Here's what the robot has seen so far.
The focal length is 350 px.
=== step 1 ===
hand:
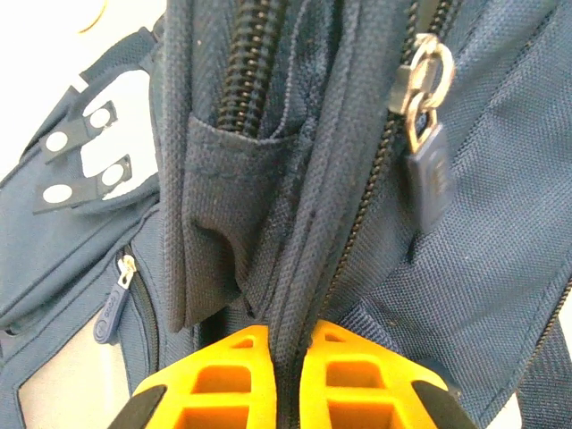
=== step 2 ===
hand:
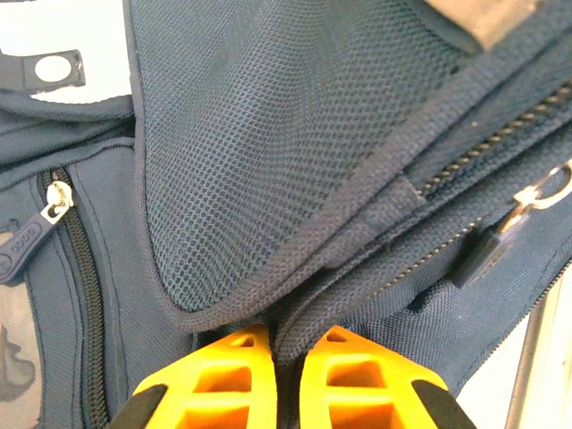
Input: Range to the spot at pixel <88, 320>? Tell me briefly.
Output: About 137 millimetres.
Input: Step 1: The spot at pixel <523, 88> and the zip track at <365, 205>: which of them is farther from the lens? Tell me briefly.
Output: The more distant is the spot at pixel <523, 88>.
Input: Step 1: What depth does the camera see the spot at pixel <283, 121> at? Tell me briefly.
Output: Looks like 65 millimetres.
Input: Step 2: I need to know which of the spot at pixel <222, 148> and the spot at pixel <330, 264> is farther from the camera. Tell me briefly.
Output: The spot at pixel <222, 148>, I'd say.
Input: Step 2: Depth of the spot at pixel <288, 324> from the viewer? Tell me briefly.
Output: Its depth is about 75 millimetres.
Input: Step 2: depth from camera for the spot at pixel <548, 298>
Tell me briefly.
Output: About 232 millimetres.
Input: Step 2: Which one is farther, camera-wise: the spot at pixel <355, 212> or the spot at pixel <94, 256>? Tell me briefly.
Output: That would be the spot at pixel <94, 256>.
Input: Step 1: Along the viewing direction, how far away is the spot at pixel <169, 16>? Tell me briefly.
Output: Estimated at 57 millimetres.
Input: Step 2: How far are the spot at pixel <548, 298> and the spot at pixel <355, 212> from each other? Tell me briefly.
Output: Around 244 millimetres.
